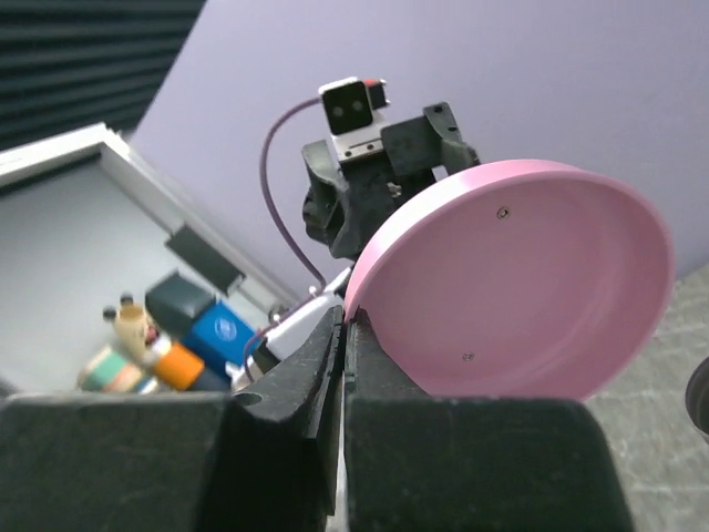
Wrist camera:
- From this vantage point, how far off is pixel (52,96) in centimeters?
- 267cm
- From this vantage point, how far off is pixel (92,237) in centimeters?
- 328cm
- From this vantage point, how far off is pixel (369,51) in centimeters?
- 69cm
